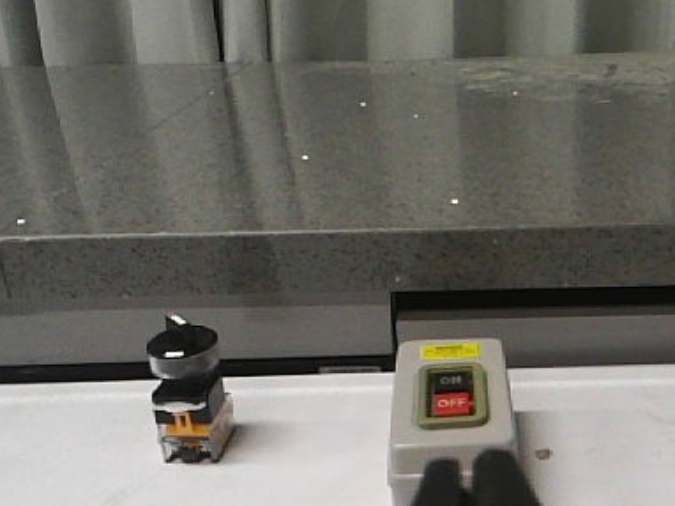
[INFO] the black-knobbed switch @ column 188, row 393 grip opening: 3.4 cm.
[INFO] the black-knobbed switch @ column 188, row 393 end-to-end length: 7.4 cm.
